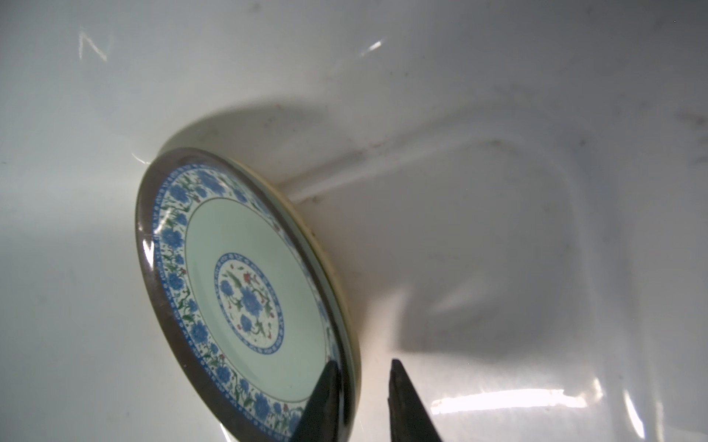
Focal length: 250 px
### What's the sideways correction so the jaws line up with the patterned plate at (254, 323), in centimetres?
Left 5 cm.

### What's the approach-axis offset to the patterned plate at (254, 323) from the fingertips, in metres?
0.04 m.

